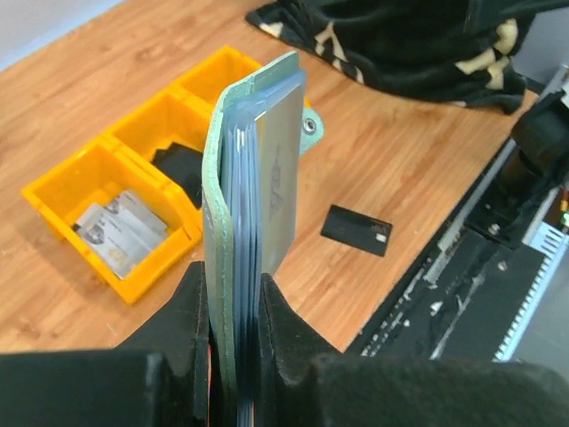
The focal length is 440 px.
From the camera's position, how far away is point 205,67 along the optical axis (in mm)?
627

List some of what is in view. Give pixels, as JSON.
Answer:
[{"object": "card holder", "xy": [220, 170]}, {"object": "silvery-grey credit card", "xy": [279, 163]}]

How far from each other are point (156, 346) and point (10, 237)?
1.824 ft

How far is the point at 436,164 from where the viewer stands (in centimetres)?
65.9

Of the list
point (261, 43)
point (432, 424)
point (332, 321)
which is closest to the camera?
point (432, 424)

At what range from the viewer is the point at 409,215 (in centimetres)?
60.4

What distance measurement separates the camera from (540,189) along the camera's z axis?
0.584 metres

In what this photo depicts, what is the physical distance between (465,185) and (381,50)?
246 millimetres

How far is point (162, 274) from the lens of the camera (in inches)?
20.47

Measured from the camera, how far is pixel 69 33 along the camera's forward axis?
0.761 meters

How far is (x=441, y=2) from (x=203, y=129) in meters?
0.372

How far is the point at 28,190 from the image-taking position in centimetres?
47.9

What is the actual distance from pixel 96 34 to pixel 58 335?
1.815 ft

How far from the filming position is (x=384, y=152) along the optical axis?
2.174 ft

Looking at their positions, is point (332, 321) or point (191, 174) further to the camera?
point (191, 174)

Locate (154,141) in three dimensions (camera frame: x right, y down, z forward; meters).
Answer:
(-0.188, -0.103, 0.617)

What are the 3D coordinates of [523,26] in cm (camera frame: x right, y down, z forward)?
(35.1, -27.5, 68.8)

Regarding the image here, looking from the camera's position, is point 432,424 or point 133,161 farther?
point 133,161
